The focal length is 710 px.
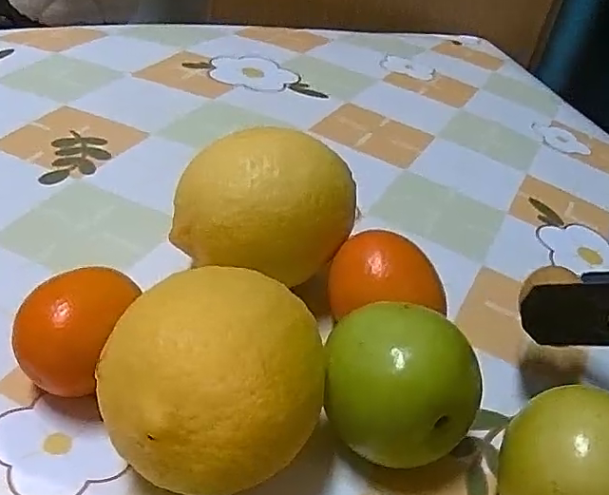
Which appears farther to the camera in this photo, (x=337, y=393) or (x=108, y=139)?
(x=108, y=139)

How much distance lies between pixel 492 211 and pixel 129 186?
0.569 ft

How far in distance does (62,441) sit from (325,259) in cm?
10.4

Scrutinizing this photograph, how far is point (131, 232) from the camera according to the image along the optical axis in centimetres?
27.3

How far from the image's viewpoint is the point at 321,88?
424 millimetres

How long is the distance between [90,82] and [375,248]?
22.3cm

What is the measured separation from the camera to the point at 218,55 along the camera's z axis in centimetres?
44.0

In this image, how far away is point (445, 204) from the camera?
33.9 cm

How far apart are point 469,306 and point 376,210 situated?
6.7 cm

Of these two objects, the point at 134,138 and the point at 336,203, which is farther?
the point at 134,138

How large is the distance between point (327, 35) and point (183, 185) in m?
0.316

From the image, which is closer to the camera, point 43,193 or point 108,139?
point 43,193

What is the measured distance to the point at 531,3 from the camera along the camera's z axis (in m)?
0.619

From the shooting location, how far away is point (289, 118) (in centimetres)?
38.1

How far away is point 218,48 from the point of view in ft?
1.479

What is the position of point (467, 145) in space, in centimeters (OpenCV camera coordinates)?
(9.3, -6.1, 40.2)

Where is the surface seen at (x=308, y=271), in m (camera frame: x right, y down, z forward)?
(0.001, 0.008, 0.236)

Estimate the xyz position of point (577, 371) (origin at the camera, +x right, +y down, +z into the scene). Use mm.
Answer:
(107, 45, 260)

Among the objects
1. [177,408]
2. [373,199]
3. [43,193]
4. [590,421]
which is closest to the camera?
[177,408]

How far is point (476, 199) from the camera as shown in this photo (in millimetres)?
350

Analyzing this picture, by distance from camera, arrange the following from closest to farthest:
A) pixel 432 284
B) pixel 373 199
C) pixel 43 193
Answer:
1. pixel 432 284
2. pixel 43 193
3. pixel 373 199

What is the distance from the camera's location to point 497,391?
0.241 meters

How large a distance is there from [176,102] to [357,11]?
0.333 m
